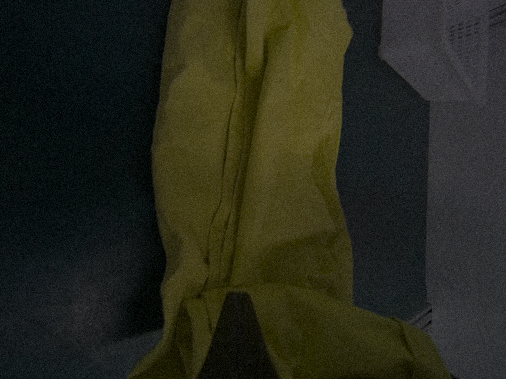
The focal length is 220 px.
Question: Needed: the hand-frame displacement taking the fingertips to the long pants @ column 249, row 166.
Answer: Head 1.0 cm right, 1.9 cm up and 10.9 cm forward.

